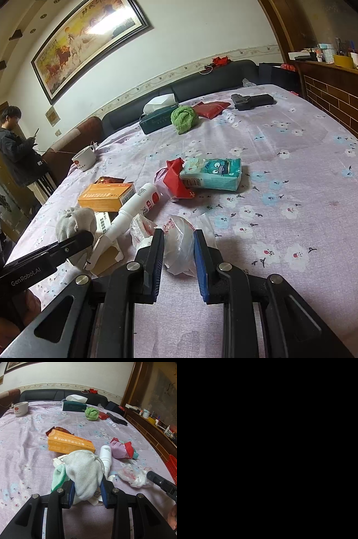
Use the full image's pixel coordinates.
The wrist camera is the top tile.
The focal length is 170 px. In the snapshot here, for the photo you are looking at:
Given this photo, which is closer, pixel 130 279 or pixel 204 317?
pixel 130 279

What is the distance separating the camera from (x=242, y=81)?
47.23 inches

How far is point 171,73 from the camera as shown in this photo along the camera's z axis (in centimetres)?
154.2

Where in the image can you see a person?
(16, 149)

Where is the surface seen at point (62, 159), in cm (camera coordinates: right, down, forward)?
(-118.8, -22.3, 143.6)

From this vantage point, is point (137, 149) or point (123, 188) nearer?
point (123, 188)

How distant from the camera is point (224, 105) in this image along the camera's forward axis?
0.446 meters

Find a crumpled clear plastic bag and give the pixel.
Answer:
(179,228)

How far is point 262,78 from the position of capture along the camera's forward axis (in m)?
1.036

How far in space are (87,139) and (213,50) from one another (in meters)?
1.689

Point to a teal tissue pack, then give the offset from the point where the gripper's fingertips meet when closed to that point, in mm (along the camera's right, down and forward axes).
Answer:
[213,173], offset (41, -52, 73)

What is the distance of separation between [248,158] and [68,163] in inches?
69.82

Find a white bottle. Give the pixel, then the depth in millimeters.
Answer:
(135, 208), 205 millimeters

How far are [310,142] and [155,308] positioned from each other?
30.1cm

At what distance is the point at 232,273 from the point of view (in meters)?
0.071

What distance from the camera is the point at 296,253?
0.107 meters

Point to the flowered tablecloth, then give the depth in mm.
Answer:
[303, 171], 171 mm

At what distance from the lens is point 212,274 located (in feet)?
0.239

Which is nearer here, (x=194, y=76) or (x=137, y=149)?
(x=137, y=149)

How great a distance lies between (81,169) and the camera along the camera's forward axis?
54.5 cm

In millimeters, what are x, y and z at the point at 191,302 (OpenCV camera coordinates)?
(10, 101, 113)

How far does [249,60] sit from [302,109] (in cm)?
134.3
